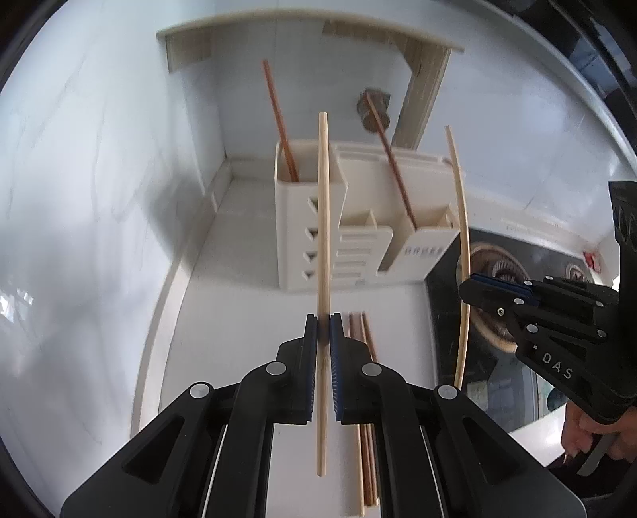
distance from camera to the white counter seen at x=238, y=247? Its depth is about 33.6 centimetres.
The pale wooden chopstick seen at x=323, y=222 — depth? 13.4 centimetres from the camera.
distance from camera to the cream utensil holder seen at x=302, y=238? Around 22.5 centimetres.
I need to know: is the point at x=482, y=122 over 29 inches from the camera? no
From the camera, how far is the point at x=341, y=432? Its depth is about 21.8 centimetres.
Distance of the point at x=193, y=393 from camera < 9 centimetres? yes
